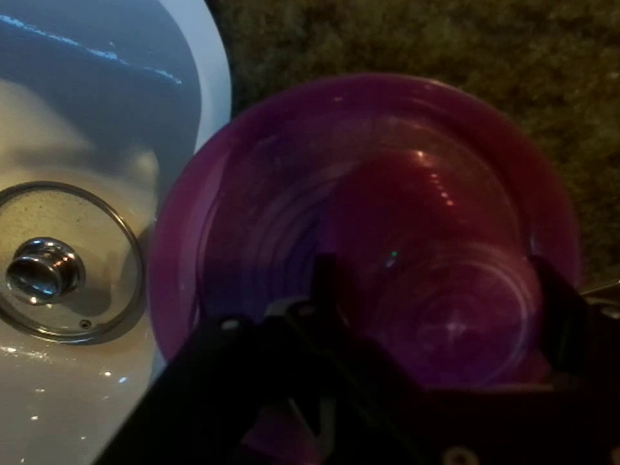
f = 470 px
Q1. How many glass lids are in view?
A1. There is one glass lid in view.

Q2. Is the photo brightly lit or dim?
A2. The photo is dim, with much of it in shadow.

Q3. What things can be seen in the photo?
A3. A purple plate, a purple cup, a glass lid with a shiny knob, a white sink, a speckled countertop and a dark gripper are in view.

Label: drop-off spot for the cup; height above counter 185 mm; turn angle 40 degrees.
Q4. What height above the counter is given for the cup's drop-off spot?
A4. The height given is 185 mm.

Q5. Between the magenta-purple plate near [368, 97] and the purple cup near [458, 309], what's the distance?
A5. Best guess: 0.094 m.

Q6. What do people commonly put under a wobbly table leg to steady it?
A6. A folded piece of paper or card.

